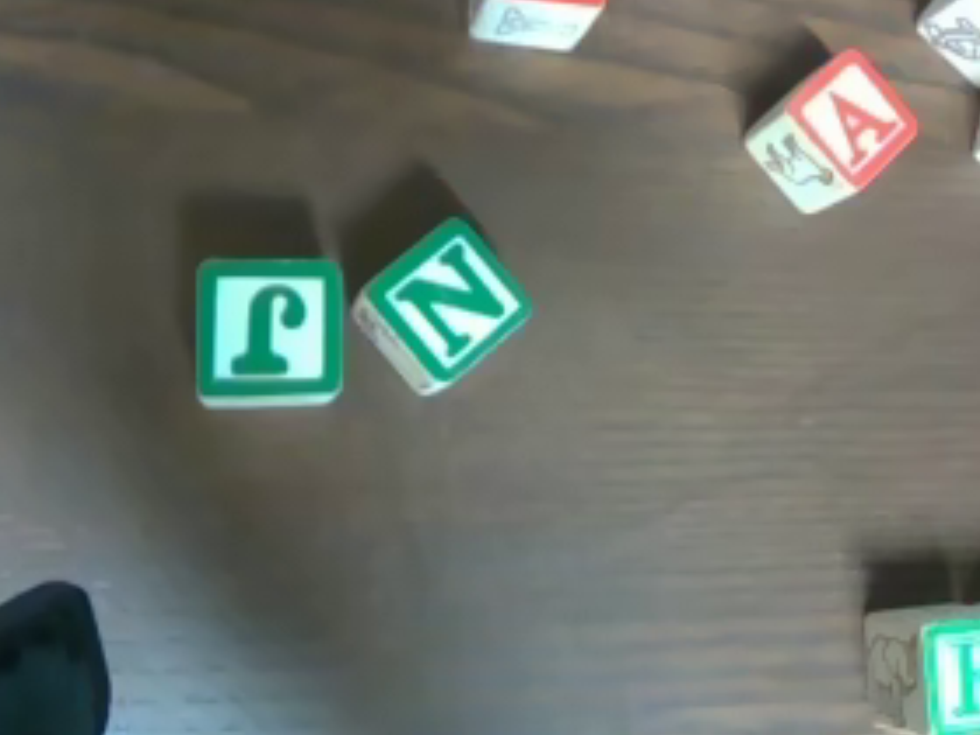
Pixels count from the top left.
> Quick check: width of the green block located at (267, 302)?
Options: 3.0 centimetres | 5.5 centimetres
3.0 centimetres
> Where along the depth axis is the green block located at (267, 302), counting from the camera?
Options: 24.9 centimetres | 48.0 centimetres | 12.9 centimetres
24.9 centimetres
